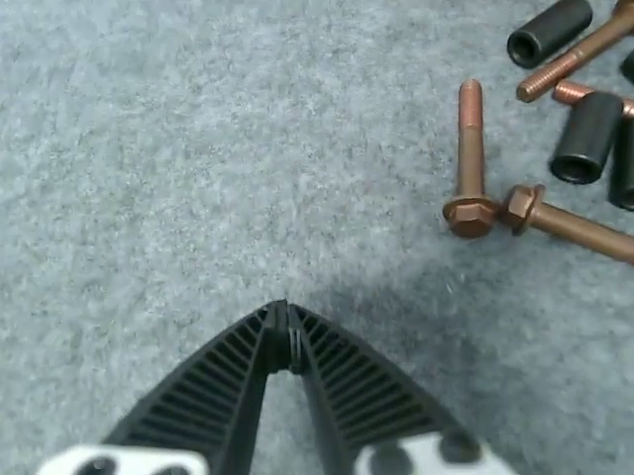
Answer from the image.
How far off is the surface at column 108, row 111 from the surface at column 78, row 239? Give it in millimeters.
69
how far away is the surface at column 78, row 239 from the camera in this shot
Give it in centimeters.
19
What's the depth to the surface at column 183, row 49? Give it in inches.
9
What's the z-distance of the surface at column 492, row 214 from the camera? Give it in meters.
0.17
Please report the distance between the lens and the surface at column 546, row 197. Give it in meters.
0.18
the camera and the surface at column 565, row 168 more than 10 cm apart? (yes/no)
yes
